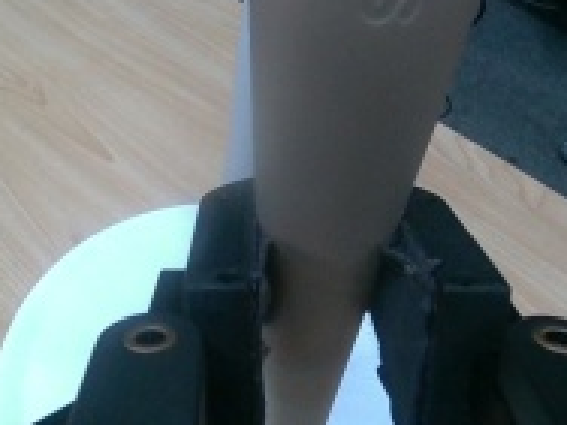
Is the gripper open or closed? Closed on an object
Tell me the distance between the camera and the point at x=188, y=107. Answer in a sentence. From where the picture was taken, the point at x=188, y=107 is about 455 mm away.
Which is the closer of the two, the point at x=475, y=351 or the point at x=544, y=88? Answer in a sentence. Comparing how far the point at x=475, y=351 and the point at x=544, y=88 are from the camera, the nearer is the point at x=475, y=351.
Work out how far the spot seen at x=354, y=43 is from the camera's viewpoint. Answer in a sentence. Relative to the camera, the spot seen at x=354, y=43 sits at a depth of 65 mm.
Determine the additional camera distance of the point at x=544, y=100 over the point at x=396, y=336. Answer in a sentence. The extra depth of the point at x=544, y=100 over the point at x=396, y=336 is 1320 mm.
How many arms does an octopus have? An octopus has eight arms.
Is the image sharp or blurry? Somewhat blurry
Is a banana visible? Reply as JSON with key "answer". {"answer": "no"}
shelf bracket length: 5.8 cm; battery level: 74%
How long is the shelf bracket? 5.8 cm
